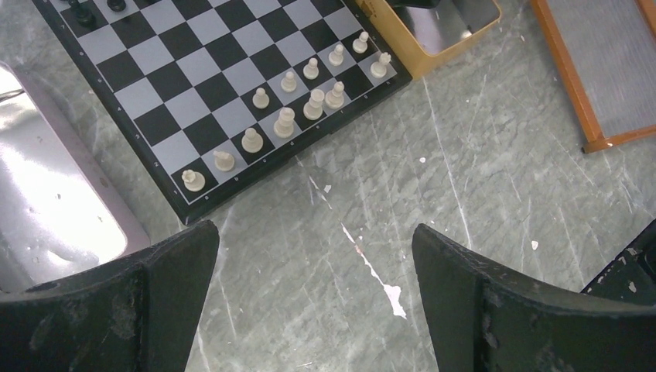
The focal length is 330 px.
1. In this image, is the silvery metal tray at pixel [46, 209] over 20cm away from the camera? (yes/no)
yes
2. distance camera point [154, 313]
roughly 9.5cm
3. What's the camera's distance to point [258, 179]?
roughly 32.3cm
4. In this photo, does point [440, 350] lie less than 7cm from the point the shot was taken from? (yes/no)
no
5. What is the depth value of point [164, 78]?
roughly 32.1cm
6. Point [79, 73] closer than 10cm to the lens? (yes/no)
no
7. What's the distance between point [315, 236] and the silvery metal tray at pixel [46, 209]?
roughly 24.4cm
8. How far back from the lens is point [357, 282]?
roughly 33.2cm
